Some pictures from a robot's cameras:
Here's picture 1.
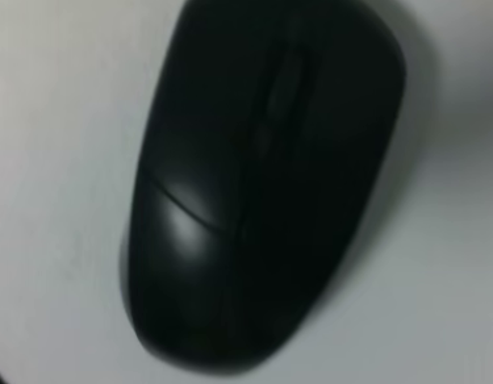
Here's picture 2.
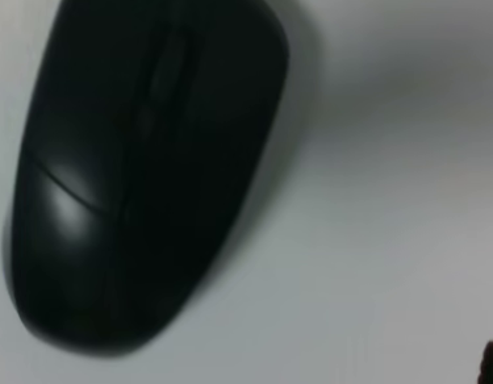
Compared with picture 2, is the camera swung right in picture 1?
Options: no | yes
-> no
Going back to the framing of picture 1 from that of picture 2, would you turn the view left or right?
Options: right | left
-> left
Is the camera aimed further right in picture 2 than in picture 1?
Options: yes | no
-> yes
